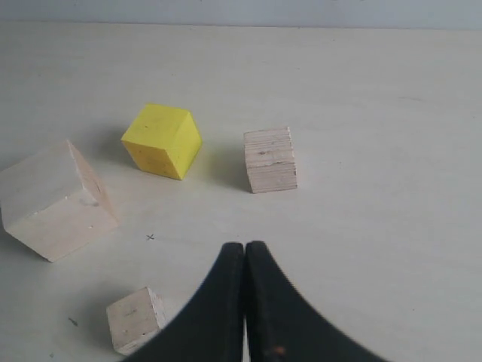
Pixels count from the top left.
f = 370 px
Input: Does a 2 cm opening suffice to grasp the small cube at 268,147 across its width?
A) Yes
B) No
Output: B)
